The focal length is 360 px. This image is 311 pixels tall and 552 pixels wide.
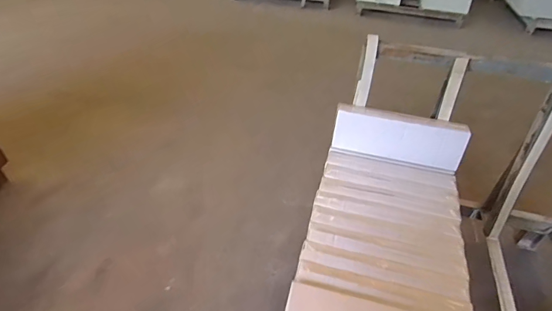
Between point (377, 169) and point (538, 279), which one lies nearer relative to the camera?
point (377, 169)

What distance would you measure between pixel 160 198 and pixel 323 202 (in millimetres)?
935

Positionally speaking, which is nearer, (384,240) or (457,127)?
(384,240)

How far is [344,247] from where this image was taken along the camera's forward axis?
1058 mm

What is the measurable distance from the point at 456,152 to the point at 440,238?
33.4 centimetres

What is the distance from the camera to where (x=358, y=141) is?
1.32m

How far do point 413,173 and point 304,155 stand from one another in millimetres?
745

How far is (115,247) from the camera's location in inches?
63.11

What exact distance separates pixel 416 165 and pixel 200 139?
1.21 metres

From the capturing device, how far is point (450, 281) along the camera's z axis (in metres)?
0.96

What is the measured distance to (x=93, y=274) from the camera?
1.51 m

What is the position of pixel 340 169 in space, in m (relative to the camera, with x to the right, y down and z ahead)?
(0.236, 0.050, 1.293)

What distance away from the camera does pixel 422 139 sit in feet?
4.07

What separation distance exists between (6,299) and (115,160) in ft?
2.69

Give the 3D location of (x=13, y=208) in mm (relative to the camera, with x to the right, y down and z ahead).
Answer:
(-1307, 261, 1766)

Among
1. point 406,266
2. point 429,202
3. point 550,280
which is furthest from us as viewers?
point 550,280

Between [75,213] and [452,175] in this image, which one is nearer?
[452,175]

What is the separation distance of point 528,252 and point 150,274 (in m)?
1.65

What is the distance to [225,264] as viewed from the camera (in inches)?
60.74

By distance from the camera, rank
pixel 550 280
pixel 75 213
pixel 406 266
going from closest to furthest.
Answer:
pixel 406 266, pixel 550 280, pixel 75 213

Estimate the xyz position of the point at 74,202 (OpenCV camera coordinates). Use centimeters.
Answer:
(-101.7, 23.8, 178.9)

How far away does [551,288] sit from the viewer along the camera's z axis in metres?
1.39

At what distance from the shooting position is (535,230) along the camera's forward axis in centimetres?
146.5
